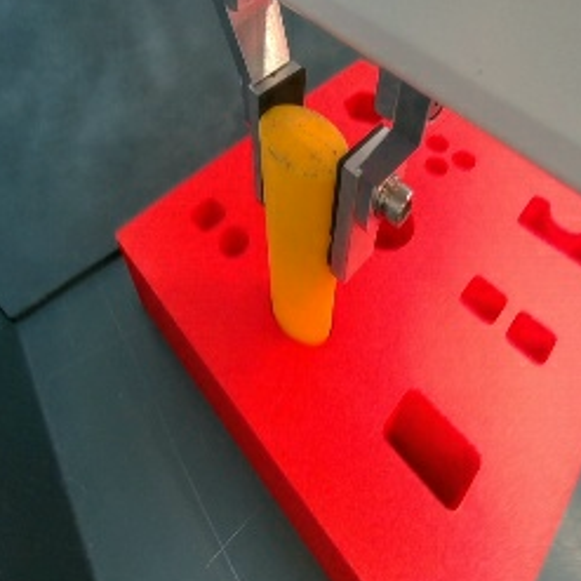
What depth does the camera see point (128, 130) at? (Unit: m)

0.279 m

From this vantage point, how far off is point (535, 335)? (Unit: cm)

18.5 cm

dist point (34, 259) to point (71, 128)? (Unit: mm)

75 mm

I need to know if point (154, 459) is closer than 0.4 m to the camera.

Yes

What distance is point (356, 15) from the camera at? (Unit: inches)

2.8 in

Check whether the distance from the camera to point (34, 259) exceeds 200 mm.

Yes

